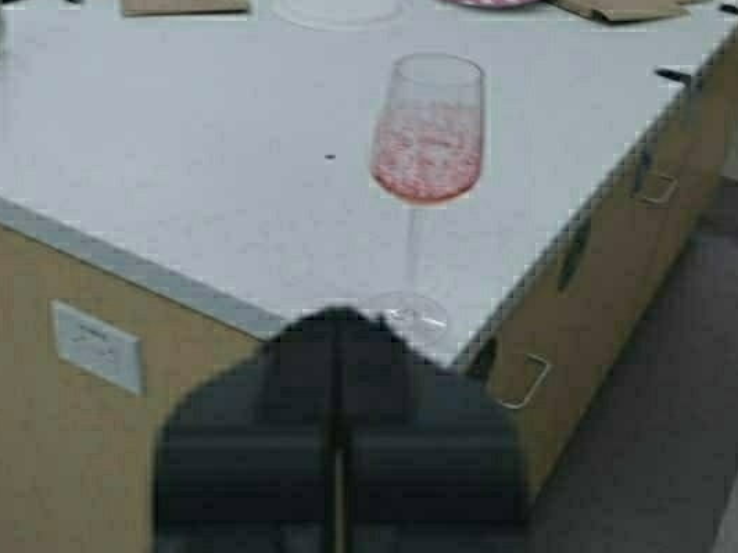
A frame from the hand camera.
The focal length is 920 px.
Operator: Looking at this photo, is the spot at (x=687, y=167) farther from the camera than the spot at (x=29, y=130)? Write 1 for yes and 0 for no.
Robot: 1
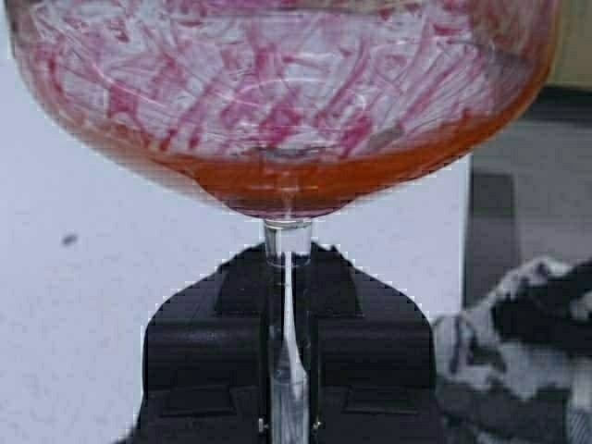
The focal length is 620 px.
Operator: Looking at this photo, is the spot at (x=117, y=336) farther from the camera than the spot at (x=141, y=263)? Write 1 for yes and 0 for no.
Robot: 0
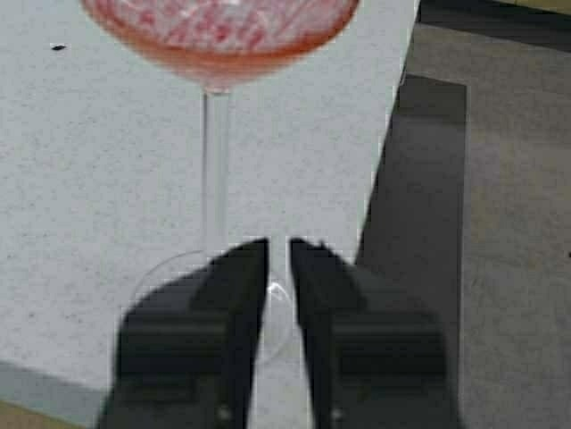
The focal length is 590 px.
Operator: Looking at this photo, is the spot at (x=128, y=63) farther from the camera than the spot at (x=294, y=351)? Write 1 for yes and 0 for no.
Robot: 1
